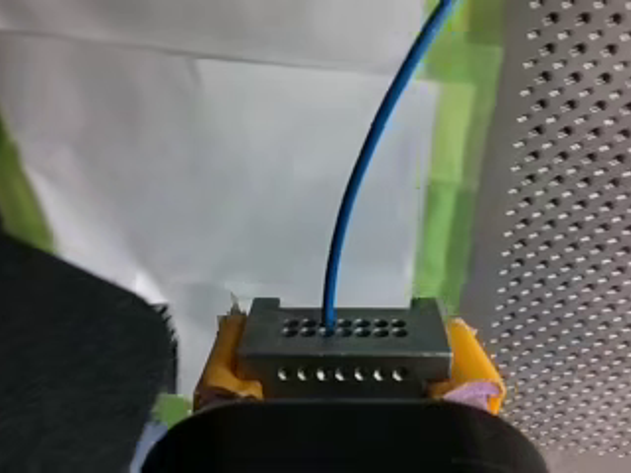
### i need the depth for point (4, 269)
I need it in centimetres. Tell me briefly.
I'd say 61.0 centimetres.

### i need the depth for point (450, 156)
I need it in centimetres. Tell me briefly.
I'd say 46.5 centimetres.

### i need the depth for point (148, 83)
I need it in centimetres. Tell me briefly.
I'd say 49.6 centimetres.

### i need the depth for point (371, 203)
I need it in centimetres. Tell me briefly.
I'd say 50.9 centimetres.

### i need the depth for point (255, 243)
I need it in centimetres. Tell me briefly.
I'd say 57.2 centimetres.

### i need the depth for point (624, 83)
I need it in centimetres. Tell me briefly.
I'd say 40.8 centimetres.

### What's the distance to point (336, 69) from the camera position? I need it in centimetres. Tell me briefly.
Its depth is about 44.8 centimetres.

